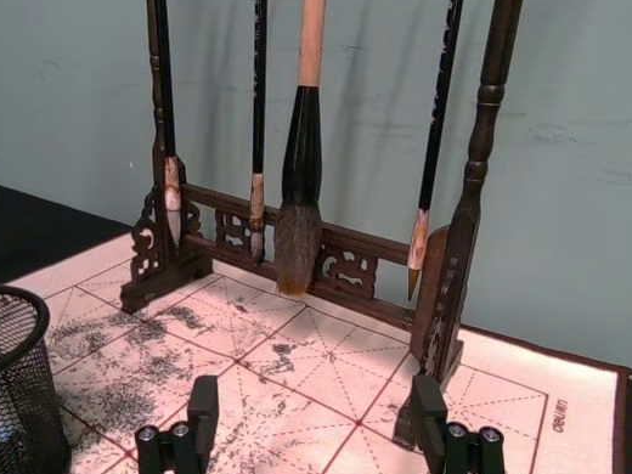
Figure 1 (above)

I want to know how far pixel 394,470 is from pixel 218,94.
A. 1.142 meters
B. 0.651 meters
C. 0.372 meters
C.
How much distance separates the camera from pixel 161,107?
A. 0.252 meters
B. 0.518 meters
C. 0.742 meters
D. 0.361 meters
D.
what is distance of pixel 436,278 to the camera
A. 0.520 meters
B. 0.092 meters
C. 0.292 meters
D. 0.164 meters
C.
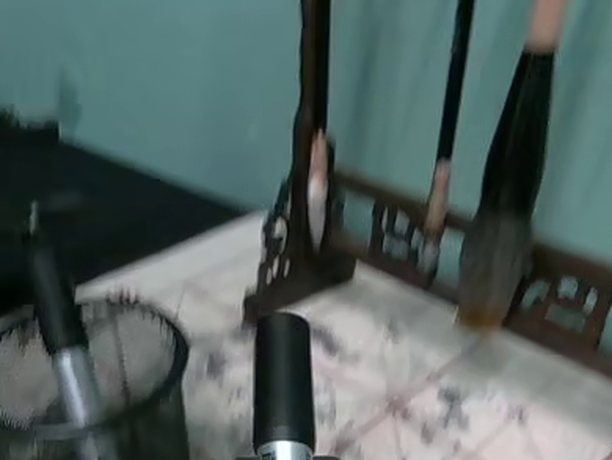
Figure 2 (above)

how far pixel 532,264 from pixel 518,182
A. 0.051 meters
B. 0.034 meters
A.
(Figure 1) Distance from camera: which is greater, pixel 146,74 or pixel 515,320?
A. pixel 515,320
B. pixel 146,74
B.
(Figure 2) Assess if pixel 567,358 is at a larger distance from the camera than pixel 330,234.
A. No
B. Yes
A.
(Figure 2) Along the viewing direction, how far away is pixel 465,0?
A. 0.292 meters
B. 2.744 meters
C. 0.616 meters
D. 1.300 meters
A.
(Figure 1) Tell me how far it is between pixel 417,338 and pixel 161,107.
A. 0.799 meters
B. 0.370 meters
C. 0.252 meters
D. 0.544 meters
C.
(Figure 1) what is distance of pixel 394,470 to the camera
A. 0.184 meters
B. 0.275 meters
B.
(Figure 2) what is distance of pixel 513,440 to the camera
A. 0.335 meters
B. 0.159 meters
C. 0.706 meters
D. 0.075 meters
A.
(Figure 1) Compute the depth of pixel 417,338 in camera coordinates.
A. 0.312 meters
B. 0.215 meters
A.
